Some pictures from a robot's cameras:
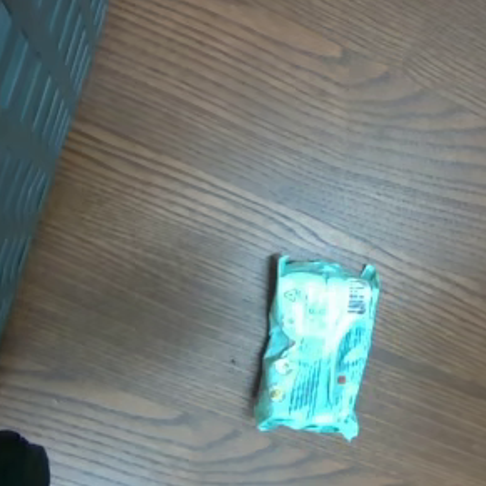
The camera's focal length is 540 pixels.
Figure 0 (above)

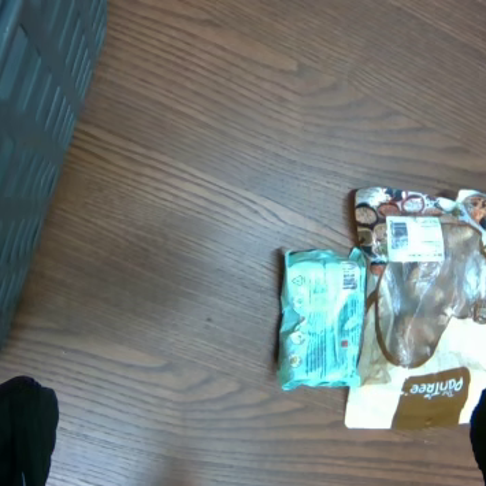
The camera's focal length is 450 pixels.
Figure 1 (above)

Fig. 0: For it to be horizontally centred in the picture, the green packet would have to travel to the left.
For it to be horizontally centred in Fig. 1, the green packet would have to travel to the left.
